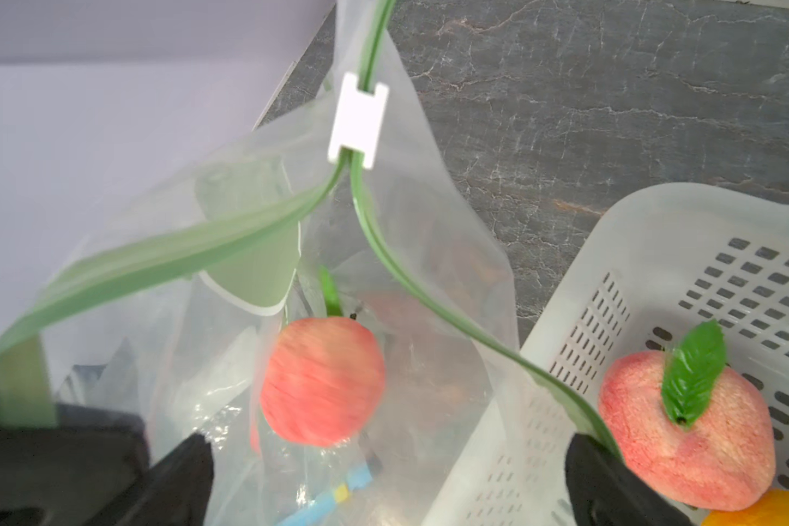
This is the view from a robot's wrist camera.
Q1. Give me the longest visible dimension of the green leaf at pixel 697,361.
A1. 50 mm.

